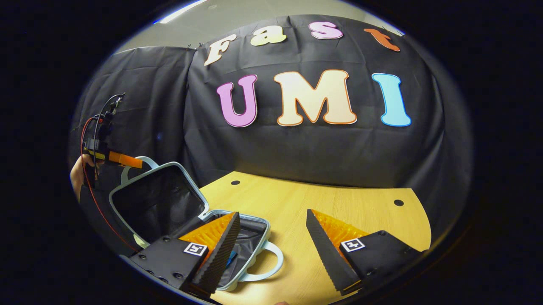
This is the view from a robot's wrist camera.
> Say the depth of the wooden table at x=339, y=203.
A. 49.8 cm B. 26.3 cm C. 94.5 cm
A
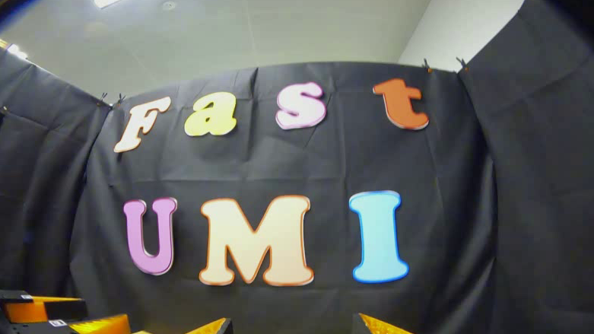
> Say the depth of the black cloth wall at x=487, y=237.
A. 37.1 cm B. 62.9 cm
B
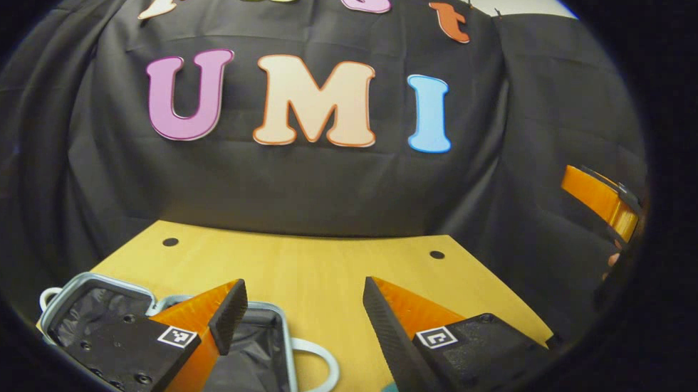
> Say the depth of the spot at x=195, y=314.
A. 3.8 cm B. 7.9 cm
B
